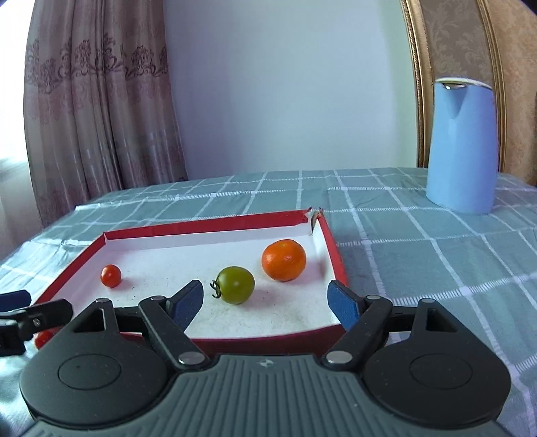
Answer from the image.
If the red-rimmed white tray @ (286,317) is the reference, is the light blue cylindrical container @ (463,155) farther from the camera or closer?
Farther
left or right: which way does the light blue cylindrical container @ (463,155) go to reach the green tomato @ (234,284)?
Left
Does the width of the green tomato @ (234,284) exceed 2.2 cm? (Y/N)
Y
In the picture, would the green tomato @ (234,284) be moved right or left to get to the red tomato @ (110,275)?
Left
